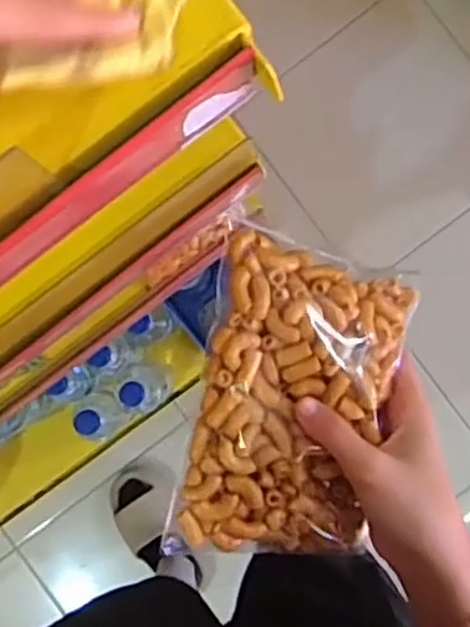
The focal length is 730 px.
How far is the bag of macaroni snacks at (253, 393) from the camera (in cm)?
40.9
